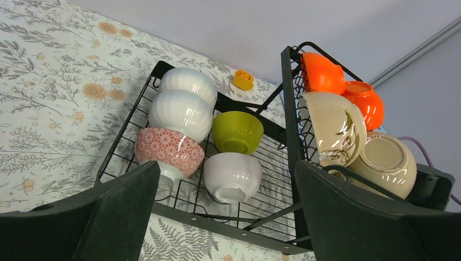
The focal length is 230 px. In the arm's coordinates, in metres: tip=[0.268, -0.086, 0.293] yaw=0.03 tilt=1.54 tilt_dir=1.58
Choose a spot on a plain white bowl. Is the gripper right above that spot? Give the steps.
Plain white bowl: at (232, 176)
Spot straight below the gripper: (128, 247)
Gap right in the image: about 0.121 m
Gap up in the image: about 0.105 m
Image right, in the arm's axes = (cos(yaw), sin(yaw)) = (cos(0.03), sin(0.03)) = (1.000, 0.030)
Image up, in the arm's axes = (-sin(yaw), cos(yaw)) = (-0.030, 1.000)
Move = gap right * image right + gap up * image up = 0.121 * (1.000, 0.030) + 0.105 * (-0.030, 1.000) = (0.118, 0.109) m
Goal = tip + move = (0.268, -0.086) + (0.118, 0.109) = (0.386, 0.023) m
Distance to move = sqrt(0.118^2 + 0.109^2) = 0.161 m
Lined up (within 0.02 m)? 0.161 >= 0.02, so no
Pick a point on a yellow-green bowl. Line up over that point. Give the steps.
Yellow-green bowl: at (237, 132)
Spot straight below the gripper: (128, 247)
Gap right in the image: about 0.132 m
Gap up in the image: about 0.204 m
Image right, in the arm's axes = (cos(yaw), sin(yaw)) = (cos(0.03), sin(0.03)) = (1.000, 0.030)
Image up, in the arm's axes = (-sin(yaw), cos(yaw)) = (-0.030, 1.000)
Move = gap right * image right + gap up * image up = 0.132 * (1.000, 0.030) + 0.204 * (-0.030, 1.000) = (0.126, 0.208) m
Goal = tip + move = (0.268, -0.086) + (0.126, 0.208) = (0.394, 0.122) m
Distance to move = sqrt(0.126^2 + 0.208^2) = 0.243 m
Lined up before moving (within 0.02 m)? 0.243 >= 0.02, so no
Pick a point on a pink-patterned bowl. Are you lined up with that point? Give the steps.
Pink-patterned bowl: at (169, 149)
Spot straight below the gripper: (128, 247)
Gap right in the image: about 0.006 m
Gap up in the image: about 0.113 m
Image right, in the arm's axes = (cos(yaw), sin(yaw)) = (cos(0.03), sin(0.03)) = (1.000, 0.030)
Image up, in the arm's axes = (-sin(yaw), cos(yaw)) = (-0.030, 1.000)
Move = gap right * image right + gap up * image up = 0.006 * (1.000, 0.030) + 0.113 * (-0.030, 1.000) = (0.003, 0.113) m
Goal = tip + move = (0.268, -0.086) + (0.003, 0.113) = (0.271, 0.027) m
Distance to move = sqrt(0.003^2 + 0.113^2) = 0.113 m
Lined up (within 0.02 m)? 0.113 >= 0.02, so no
